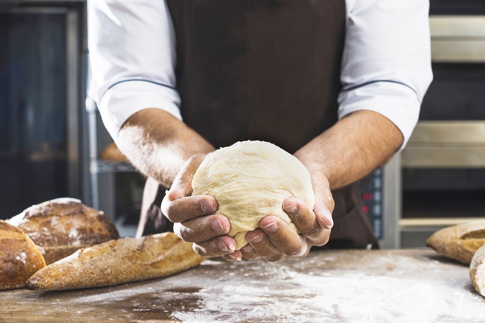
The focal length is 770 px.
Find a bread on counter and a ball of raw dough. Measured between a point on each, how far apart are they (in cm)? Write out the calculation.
Bread on counter: pixel (118, 263), depth ~ 113.1 cm
Ball of raw dough: pixel (251, 183), depth ~ 98.1 cm
Gap across the image ~ 22.8 cm
Depth gap = 113.1 - 98.1 = 15.0 cm
Total distance = sqrt(gap across the image**2 + depth gap**2) = sqrt(22.8**2 + 15.0**2) = 27.3 cm
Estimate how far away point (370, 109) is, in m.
1.283
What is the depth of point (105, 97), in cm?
133.3
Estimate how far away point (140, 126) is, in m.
1.278
